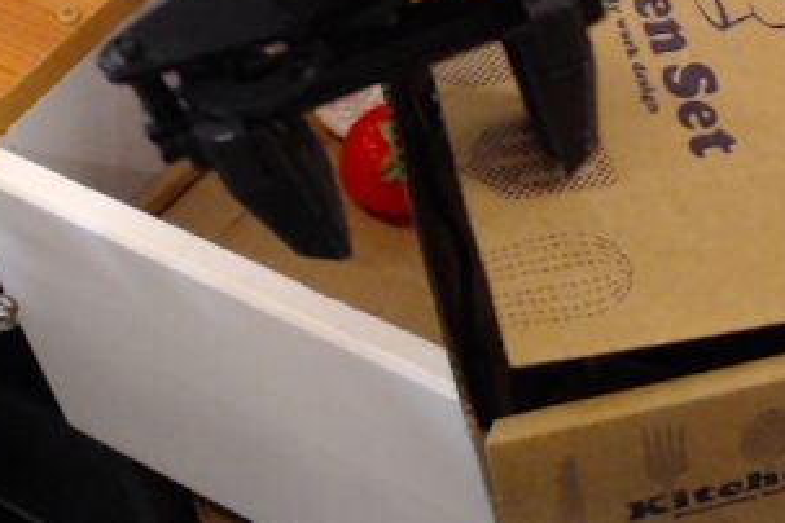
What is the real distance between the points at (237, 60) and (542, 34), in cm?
6.4
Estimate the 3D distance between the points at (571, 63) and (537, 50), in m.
0.009
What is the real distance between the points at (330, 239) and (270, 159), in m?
0.031
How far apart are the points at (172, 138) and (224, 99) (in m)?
0.016
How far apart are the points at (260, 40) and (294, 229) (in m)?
0.051
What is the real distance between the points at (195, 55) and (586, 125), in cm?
8.4
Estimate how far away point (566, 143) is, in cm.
34.0
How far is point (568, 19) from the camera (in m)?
0.312
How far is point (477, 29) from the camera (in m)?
0.321
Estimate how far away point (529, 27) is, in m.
0.311
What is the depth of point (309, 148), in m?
0.350
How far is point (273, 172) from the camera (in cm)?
32.2
